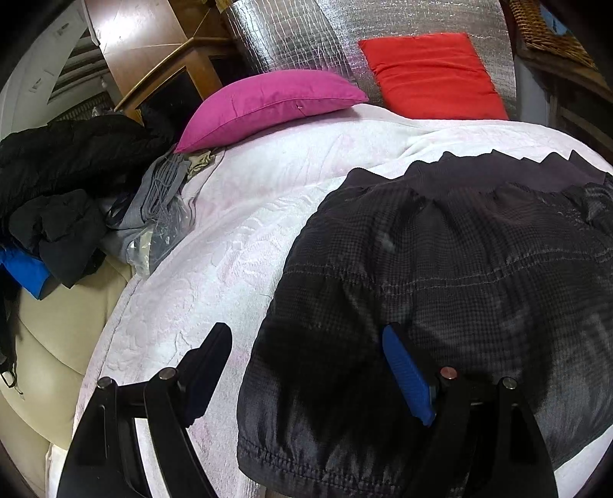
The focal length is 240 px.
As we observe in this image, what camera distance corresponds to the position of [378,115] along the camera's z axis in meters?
0.39

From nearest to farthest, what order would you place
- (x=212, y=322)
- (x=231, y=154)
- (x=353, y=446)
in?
(x=353, y=446), (x=212, y=322), (x=231, y=154)

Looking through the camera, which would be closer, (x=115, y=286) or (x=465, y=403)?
(x=465, y=403)

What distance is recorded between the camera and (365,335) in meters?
0.12

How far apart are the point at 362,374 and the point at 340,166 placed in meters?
0.36

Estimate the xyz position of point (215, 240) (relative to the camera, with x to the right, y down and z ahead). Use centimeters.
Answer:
(-14.8, -3.7, 36.6)

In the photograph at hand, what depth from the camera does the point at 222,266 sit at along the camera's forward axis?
0.29 meters

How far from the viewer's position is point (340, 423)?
89 mm

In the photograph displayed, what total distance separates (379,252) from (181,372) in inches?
5.16

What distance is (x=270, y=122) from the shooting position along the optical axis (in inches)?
15.44

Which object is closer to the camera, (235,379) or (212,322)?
(235,379)

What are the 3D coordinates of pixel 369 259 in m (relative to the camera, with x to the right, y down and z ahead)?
(0.041, -0.002, 0.147)

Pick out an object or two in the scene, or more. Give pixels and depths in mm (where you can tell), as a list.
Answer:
- red cushion (433, 72)
- large dark checked jacket (452, 268)
- white quilted bedspread (238, 245): 316 mm
- magenta pillow (267, 103): 348 mm

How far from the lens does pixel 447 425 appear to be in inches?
1.77

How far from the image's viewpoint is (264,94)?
1.133 feet

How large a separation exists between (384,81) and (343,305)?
0.69m

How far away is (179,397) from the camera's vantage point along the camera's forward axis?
2.44 inches

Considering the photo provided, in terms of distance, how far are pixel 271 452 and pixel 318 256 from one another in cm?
12.2
